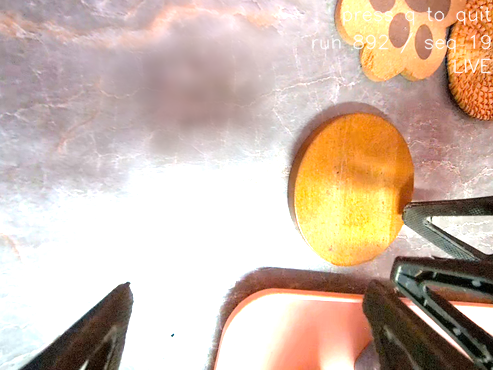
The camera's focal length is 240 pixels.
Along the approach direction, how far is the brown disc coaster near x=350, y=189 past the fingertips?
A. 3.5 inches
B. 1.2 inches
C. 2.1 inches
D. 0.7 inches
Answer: A
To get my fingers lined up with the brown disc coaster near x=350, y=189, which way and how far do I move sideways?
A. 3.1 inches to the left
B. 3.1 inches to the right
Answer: B
